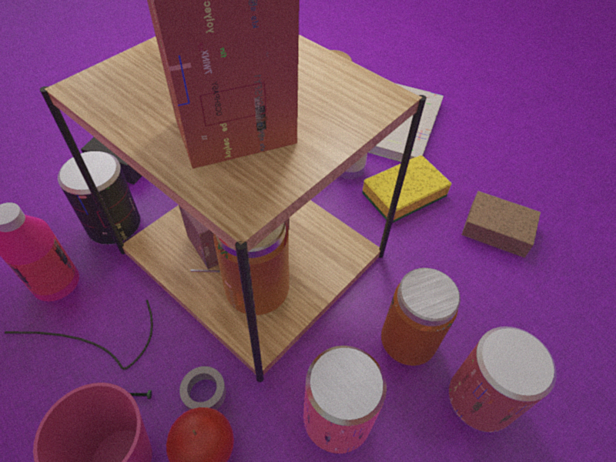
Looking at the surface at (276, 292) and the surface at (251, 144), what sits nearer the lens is the surface at (251, 144).
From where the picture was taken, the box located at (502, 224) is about 65.0cm away.
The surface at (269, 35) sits 31.4cm from the camera.
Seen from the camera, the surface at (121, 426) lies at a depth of 48.9cm.
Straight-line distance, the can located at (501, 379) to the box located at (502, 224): 27.5cm.
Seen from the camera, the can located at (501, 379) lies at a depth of 43.4cm.
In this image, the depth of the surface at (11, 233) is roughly 50.7cm.
